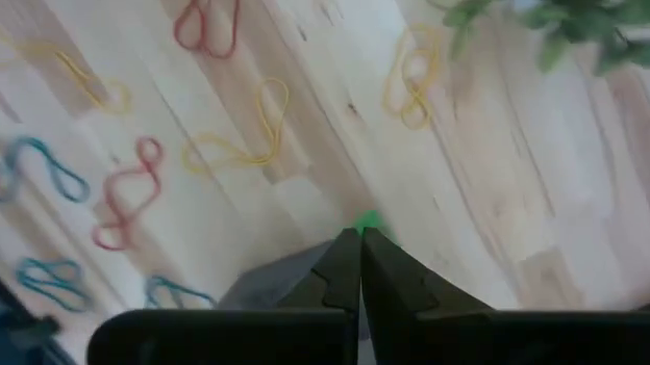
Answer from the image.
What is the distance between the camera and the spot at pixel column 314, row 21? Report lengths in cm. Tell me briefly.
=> Roughly 29 cm from the viewpoint.
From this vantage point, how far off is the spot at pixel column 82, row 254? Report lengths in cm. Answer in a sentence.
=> It's about 36 cm away.
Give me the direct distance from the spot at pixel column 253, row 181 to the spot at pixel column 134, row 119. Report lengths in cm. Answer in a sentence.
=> I'd say 13 cm.
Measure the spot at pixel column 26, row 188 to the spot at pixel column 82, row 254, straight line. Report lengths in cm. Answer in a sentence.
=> The distance is about 8 cm.
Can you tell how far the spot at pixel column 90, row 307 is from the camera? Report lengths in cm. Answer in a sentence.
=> It's roughly 38 cm from the lens.
